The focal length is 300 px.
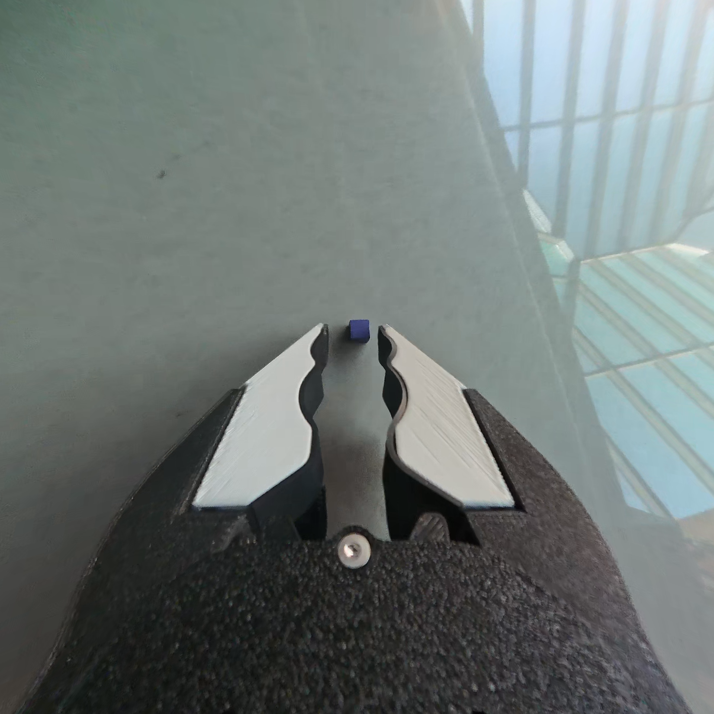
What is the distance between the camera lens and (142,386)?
0.492 ft

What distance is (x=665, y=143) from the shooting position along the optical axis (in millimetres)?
198

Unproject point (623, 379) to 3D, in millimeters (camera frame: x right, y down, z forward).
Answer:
(152, 13, 171)

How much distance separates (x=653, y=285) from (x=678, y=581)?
0.163m

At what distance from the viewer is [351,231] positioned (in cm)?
17.2

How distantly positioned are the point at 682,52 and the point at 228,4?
0.312 m

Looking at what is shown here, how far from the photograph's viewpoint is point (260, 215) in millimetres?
169

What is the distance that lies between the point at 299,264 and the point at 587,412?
0.179 meters

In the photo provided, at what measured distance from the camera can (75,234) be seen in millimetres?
158

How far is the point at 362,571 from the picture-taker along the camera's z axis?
2.01 inches

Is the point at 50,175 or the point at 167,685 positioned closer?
the point at 167,685

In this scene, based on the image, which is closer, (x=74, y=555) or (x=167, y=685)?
(x=167, y=685)

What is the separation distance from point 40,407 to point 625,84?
1.307 ft

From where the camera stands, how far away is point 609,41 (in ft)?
0.681

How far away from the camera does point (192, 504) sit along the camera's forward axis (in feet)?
0.205

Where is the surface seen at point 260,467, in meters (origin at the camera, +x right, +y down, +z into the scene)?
(-0.022, 0.026, 0.070)

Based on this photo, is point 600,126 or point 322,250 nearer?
point 322,250

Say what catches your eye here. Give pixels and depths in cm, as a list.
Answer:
- tiny blue cube (358,330): 15.1 cm
